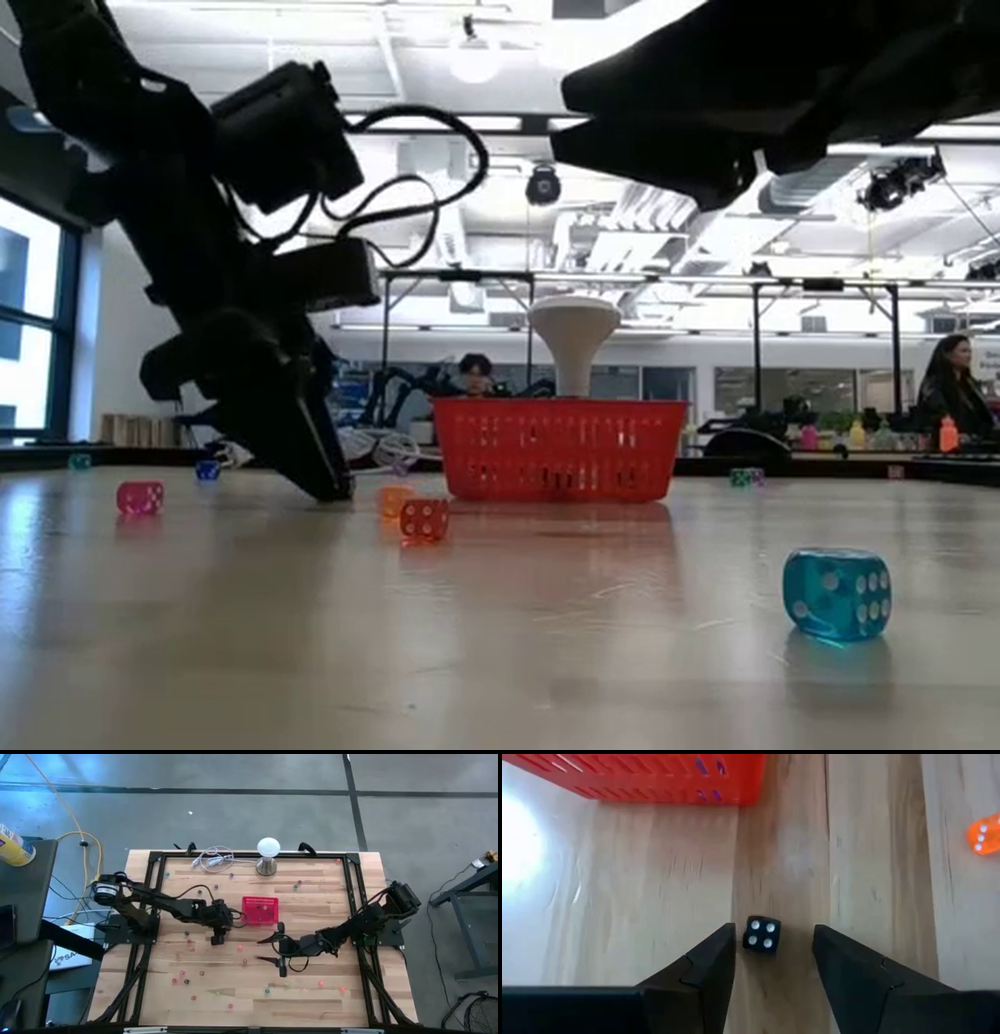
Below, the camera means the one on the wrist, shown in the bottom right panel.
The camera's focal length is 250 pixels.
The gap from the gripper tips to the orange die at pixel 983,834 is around 9.8 centimeters.
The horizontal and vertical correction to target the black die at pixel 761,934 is 0.6 centimeters to the left and 0.3 centimeters up.
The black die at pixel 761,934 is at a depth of 10.9 centimeters.
